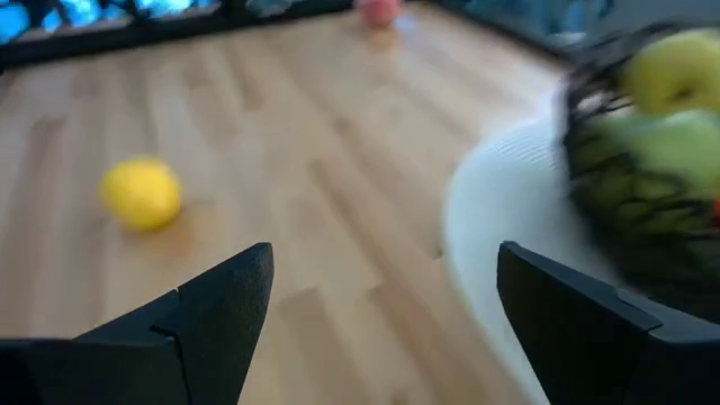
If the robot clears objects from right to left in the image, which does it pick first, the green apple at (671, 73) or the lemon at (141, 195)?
the green apple

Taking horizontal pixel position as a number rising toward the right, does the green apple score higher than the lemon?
yes

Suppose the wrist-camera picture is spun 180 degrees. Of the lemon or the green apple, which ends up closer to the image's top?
the lemon

